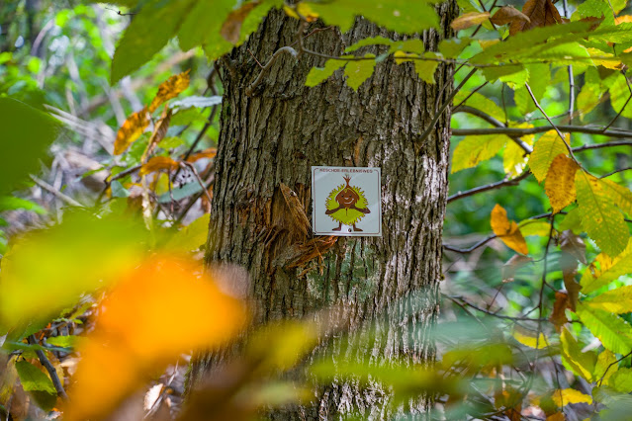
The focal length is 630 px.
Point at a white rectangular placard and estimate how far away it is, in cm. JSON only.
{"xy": [346, 201], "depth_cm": 77.2}
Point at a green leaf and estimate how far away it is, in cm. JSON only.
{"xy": [477, 150], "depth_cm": 107.2}
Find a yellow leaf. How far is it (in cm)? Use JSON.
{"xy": [561, 182], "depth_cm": 86.2}
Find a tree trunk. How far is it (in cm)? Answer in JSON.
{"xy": [332, 138], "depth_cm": 78.0}
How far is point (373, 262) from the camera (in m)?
0.780
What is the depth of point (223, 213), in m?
0.812
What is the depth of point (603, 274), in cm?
98.5
